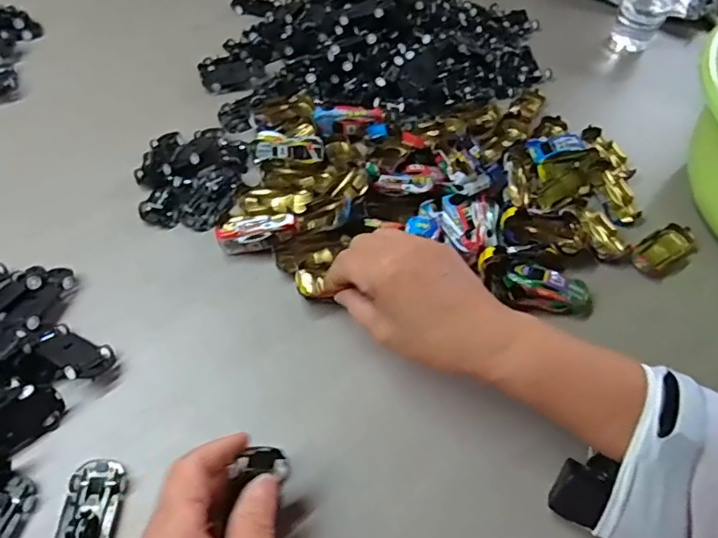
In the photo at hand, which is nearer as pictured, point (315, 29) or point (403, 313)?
point (403, 313)

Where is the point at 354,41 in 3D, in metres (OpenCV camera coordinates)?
(-0.005, -0.229, 0.545)

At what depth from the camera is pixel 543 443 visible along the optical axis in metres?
0.348

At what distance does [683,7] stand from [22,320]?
796mm

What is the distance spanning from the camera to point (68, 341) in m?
0.377

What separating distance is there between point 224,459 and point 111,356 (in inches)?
5.32

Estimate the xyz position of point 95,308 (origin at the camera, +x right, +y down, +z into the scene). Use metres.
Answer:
(-0.194, 0.029, 0.403)

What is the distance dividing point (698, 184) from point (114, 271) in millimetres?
491

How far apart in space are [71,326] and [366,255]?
220mm

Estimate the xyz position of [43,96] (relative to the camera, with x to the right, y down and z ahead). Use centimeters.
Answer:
(-32.2, -17.6, 56.0)

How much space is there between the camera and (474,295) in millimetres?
330

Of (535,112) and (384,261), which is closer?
(384,261)

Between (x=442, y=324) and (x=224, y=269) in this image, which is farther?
(x=224, y=269)

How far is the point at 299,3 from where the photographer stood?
0.629 m

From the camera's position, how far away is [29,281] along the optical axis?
393 millimetres

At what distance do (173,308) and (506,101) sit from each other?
0.382 m

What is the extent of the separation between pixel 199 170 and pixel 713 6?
26.01 inches

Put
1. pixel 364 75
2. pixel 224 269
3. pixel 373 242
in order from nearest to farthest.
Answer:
pixel 373 242, pixel 224 269, pixel 364 75

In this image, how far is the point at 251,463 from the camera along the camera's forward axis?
11.93 inches

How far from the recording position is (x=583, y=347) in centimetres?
31.3

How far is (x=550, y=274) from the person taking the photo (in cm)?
40.9

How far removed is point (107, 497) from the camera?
1.062 ft

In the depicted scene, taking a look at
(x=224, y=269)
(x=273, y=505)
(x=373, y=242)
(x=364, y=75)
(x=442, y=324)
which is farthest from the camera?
(x=364, y=75)
